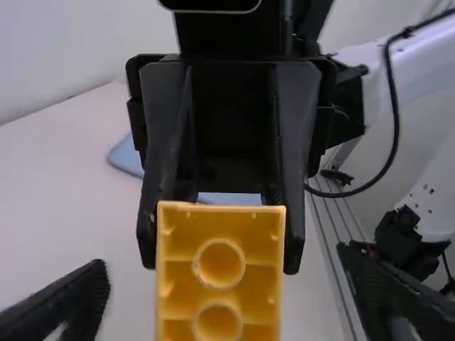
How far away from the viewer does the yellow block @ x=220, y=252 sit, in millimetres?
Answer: Depth: 64 mm.
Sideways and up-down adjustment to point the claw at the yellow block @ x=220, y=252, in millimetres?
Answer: 3 mm to the left and 28 mm up.
